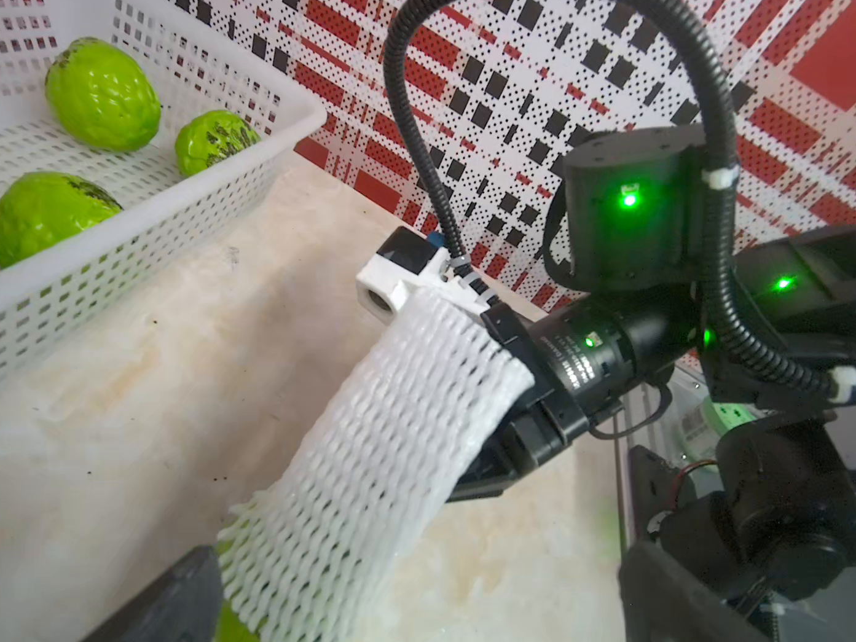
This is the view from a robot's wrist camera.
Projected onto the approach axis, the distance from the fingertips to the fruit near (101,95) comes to 0.299m.
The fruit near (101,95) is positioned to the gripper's left.
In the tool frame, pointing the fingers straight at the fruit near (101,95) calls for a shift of 0.246m left and 0.097m up.
